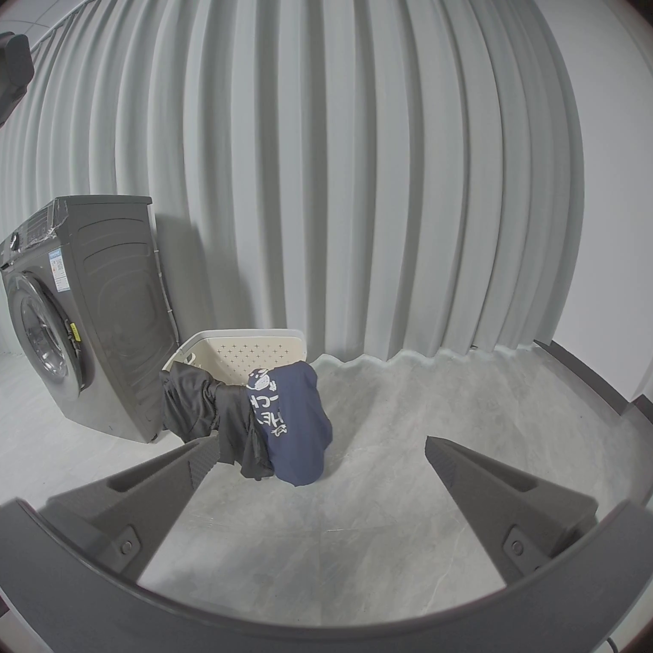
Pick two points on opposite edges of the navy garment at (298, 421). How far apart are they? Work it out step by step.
True size ≈ 15.3 cm
Opposite edges: (264, 432), (325, 414)
Size in the image = √((325 − 264)² + (432 − 414)²) = 64 px
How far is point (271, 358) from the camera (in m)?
0.74
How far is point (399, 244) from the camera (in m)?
0.85
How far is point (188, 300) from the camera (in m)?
0.96
